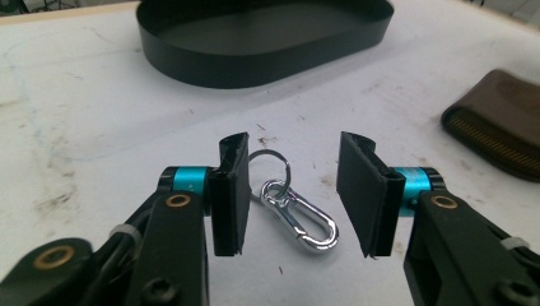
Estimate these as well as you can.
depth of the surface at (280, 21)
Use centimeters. 33.0 centimeters.
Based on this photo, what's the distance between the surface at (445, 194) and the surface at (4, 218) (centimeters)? 18.7 centimeters.
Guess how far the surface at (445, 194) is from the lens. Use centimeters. 7.4 centimeters.
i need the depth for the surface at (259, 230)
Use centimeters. 14.4 centimeters.
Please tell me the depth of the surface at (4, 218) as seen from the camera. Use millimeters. 134 millimeters.
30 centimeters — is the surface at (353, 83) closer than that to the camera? Yes.
